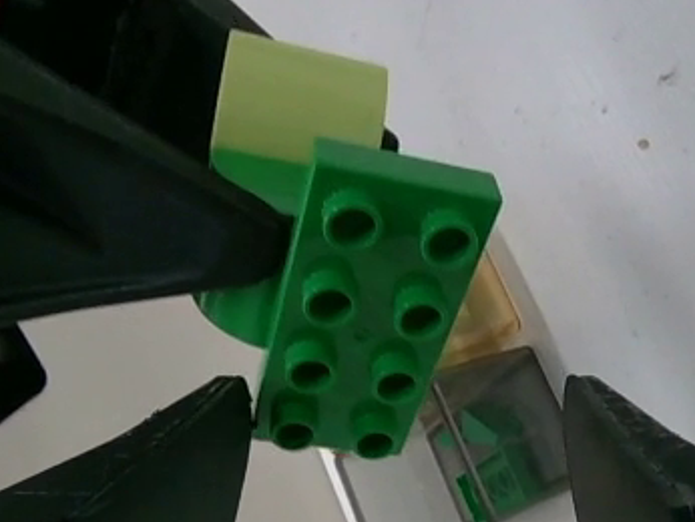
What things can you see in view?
I can see a green studded block with a light green and green piece behind it, dark gripper parts, an orange-tan bin and a clear or grey bin with green pieces in it, on a pale surface.
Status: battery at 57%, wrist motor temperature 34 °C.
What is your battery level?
57%
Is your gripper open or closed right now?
Open, with fingers apart
Is the pale orange-tan bin at (x=487, y=328) nearer the camera than the surface at (x=639, y=384), or is it the reverse?
surface at (x=639, y=384)
Please give distance of the surface at (x=364, y=500) from the pale orange-tan bin at (x=487, y=328). (in centimeters) Leave out the unit.
15.4
How far does the surface at (x=364, y=500) lie from the point of view of this shot, in centimeters? Leave out the unit.
47.6
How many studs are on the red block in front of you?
The block is green, with eight studs
What is the true 3D distance from the surface at (x=436, y=35) to the surface at (x=161, y=450), in centimeters? Leave out the unit.
34.1
